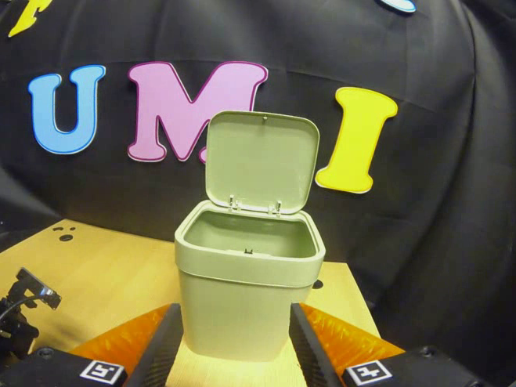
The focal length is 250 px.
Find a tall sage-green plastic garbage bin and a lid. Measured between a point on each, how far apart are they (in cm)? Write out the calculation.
Tall sage-green plastic garbage bin: pixel (248, 244), depth ~ 51.9 cm
Lid: pixel (262, 144), depth ~ 42.3 cm
Offset across the image ~ 21.2 cm
Depth offset = 51.9 - 42.3 = 9.6 cm
Total distance = sqrt(offset across the image**2 + depth offset**2) = sqrt(21.2**2 + 9.6**2) = 23.3 cm
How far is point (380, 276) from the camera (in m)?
0.723
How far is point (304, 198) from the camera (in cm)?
45.4
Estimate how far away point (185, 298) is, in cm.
33.2
